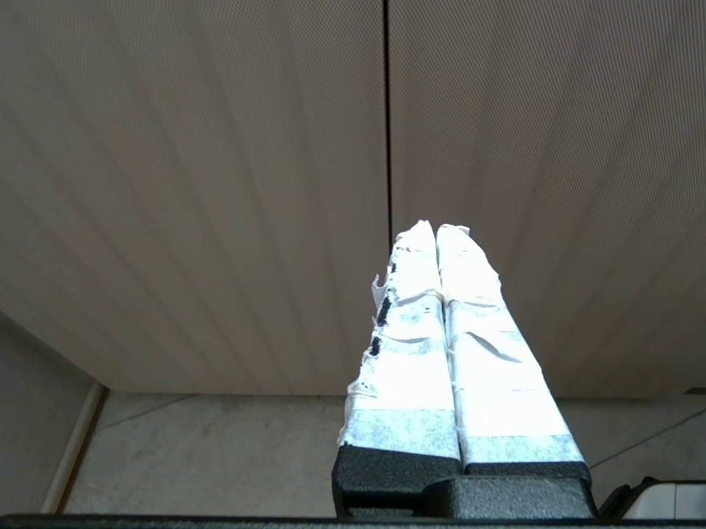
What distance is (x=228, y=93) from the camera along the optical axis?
0.287 m

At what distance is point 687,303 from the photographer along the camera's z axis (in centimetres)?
44.6

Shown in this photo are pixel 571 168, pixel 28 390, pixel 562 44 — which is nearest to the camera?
pixel 562 44

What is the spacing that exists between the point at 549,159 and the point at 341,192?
0.144 metres

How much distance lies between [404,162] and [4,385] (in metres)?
0.593

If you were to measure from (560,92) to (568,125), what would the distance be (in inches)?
1.02

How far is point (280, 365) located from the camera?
627 millimetres

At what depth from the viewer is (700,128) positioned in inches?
10.94

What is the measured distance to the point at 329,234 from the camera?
1.279 feet

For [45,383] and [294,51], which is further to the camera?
[45,383]

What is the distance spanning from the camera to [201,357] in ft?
2.027

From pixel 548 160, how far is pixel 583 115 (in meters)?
0.038

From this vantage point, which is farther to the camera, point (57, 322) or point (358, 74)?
point (57, 322)

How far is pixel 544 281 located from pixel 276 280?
0.247 m

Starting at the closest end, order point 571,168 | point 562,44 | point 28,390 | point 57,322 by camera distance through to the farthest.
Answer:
point 562,44
point 571,168
point 57,322
point 28,390

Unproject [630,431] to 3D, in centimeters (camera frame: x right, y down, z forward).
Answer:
(42.5, 25.6, 69.1)

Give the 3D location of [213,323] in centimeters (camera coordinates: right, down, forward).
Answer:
(-14.9, 6.4, 53.6)

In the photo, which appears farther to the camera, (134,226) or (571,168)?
(134,226)

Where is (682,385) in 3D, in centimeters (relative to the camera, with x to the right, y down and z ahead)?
(46.1, 17.0, 62.7)

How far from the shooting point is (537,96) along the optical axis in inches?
10.62

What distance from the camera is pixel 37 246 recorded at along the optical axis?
0.438 meters

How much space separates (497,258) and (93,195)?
32.1 centimetres

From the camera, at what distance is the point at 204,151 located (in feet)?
1.071
